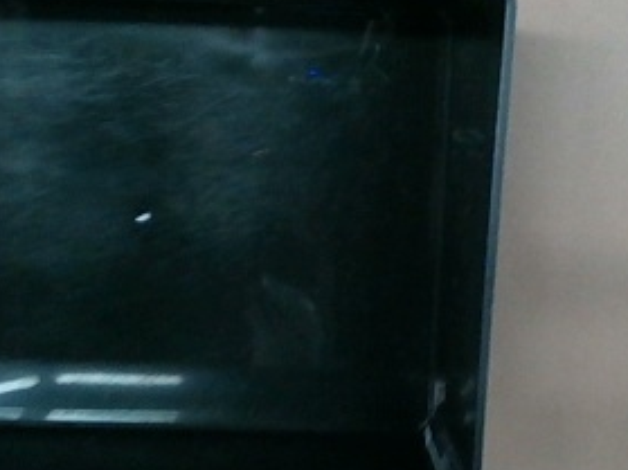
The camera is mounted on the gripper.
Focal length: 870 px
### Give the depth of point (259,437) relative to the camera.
approx. 458 mm

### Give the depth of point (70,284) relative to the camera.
approx. 453 mm

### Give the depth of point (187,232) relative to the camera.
approx. 446 mm

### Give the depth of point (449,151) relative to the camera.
approx. 429 mm

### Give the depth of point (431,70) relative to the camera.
approx. 426 mm

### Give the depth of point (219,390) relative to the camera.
approx. 463 mm

